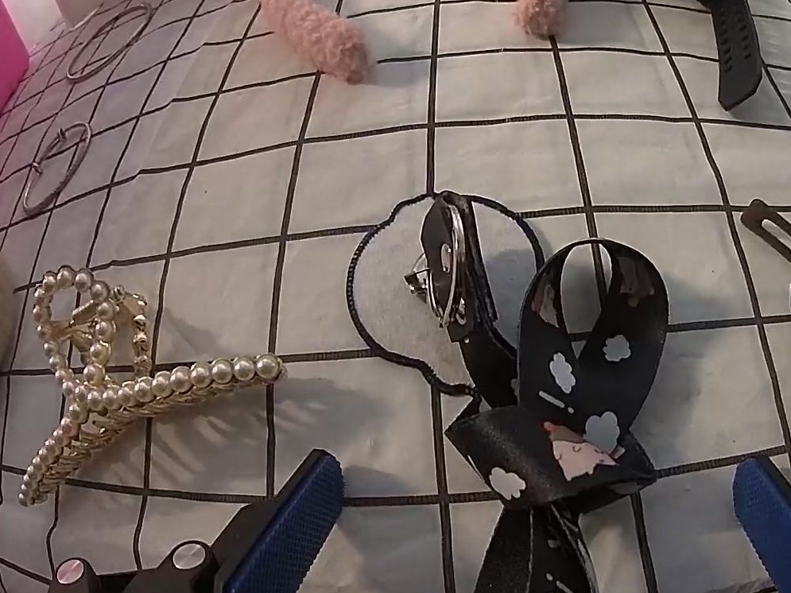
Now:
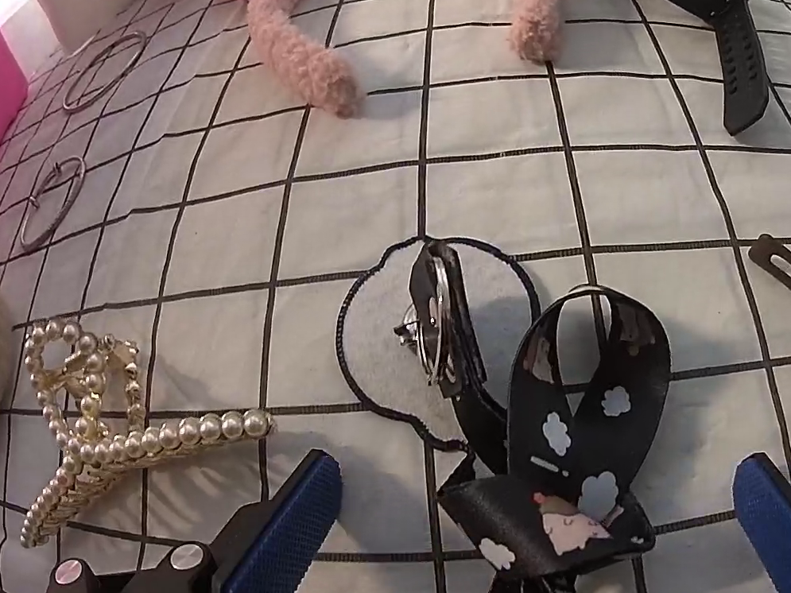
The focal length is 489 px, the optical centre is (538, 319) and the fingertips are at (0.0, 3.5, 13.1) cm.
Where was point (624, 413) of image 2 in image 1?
[625, 359]
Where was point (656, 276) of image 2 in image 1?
[653, 235]
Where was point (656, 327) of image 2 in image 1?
[655, 278]
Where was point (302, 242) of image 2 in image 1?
[313, 198]
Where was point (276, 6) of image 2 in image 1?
out of view
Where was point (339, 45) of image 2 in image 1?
[349, 16]
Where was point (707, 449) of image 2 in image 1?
[703, 398]
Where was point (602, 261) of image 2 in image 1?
[603, 220]
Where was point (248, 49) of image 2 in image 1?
[257, 19]
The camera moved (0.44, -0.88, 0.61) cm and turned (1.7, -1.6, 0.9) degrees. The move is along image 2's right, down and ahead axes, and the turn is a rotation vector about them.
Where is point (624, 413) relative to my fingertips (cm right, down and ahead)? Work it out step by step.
In image 1: (625, 359)
Lens distortion: small
With the camera's turn undone = (625, 359) rotated by (-1.7, 1.6, -0.9) degrees = (640, 372)
Shift in y = 372 - 413 = -41 px
Pixels from centre = 372 - 319 = 53 px
Depth = (focal length * move down - pixels from centre * move ahead) / shift = (489 * (-0.88) - 53 * 0.61) / (-41) = (-430.32 - 32.33) / (-41) = -462.65 / (-41) = 11.3 cm
Right of the camera = (x - centre x) * depth / focal length = (624 - 538) * 11.3 / 489 = 2.0 cm
Down from the camera = (y - centre y) * depth / focal length = (413 - 319) * 11.3 / 489 = 2.2 cm
From the fingertips = (right, down, depth) - fingertips = (2.0, 2.2, 11.3) - (0.0, 3.5, 13.1) = (2.0, -1.3, -1.8) cm
Would the fingertips close on that exact spot? maybe
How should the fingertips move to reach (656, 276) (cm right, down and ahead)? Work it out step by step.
In image 1: (653, 235)
Lens distortion: small
With the camera's turn undone = (653, 235) rotated by (-1.7, 1.6, -0.9) degrees = (666, 247)
Shift in y = 247 - 276 = -29 px
Pixels from centre = 247 - 319 = -72 px
Depth = (focal length * move down - pixels from centre * move ahead) / shift = (489 * (-0.88) - (-72) * 0.61) / (-29) = (-430.32 - (-43.92)) / (-29) = -386.4 / (-29) = 13.3 cm
Right of the camera = (x - centre x) * depth / focal length = (656 - 538) * 13.3 / 489 = 3.2 cm
Down from the camera = (y - centre y) * depth / focal length = (276 - 319) * 13.3 / 489 = -1.2 cm
From the fingertips = (right, down, depth) - fingertips = (3.2, -1.2, 13.3) - (0.0, 3.5, 13.1) = (3.2, -4.7, 0.2) cm
Would the fingertips close on that exact spot? no
